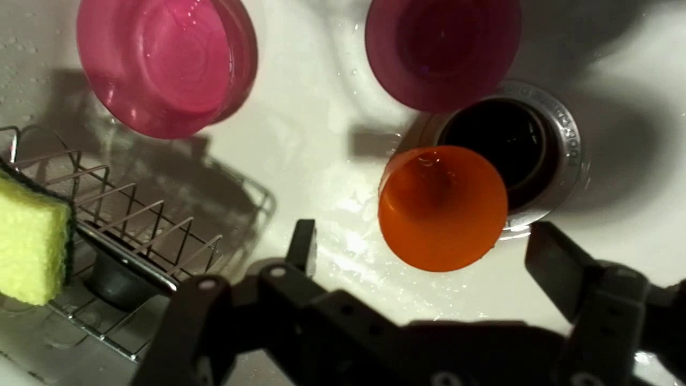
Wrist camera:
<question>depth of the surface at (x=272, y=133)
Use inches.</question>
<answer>Depth: 12.9 in.</answer>
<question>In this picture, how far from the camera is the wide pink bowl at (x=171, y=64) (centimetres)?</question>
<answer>That's 32.2 cm.</answer>
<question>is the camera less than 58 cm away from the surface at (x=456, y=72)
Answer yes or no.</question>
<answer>Yes.</answer>
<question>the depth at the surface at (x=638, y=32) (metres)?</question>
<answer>About 0.240 m.</answer>
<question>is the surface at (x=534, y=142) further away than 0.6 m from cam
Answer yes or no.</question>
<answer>No.</answer>
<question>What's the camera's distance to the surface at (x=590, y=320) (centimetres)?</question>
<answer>I'd say 8.8 cm.</answer>
